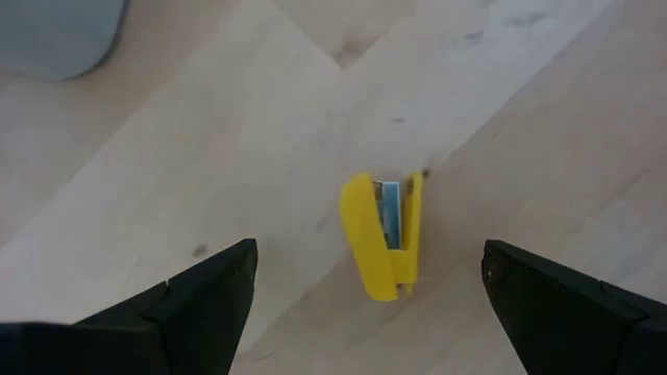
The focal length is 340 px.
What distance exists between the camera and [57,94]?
129mm

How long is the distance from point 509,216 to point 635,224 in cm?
3.9

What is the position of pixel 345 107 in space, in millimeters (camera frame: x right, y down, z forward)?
(3, -29, 117)

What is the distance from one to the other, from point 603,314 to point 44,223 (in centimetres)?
17.5

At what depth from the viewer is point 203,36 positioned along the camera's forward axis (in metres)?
0.12

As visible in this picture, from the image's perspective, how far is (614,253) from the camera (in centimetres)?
10.7

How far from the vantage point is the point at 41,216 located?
128 mm

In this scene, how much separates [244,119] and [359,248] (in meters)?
0.06

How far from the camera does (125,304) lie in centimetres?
6.6

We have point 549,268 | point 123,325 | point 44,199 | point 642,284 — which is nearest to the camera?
point 123,325

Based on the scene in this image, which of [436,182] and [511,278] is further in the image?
[436,182]

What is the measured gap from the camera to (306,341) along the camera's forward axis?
0.12 metres

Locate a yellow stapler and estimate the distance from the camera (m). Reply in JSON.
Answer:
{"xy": [377, 239], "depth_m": 0.099}

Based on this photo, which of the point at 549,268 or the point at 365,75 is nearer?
the point at 549,268

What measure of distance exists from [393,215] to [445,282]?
3.1 cm

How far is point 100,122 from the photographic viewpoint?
12.7cm

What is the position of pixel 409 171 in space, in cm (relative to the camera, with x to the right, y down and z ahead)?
(2.5, -0.7, 11.4)

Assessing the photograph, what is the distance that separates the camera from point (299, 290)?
117 mm
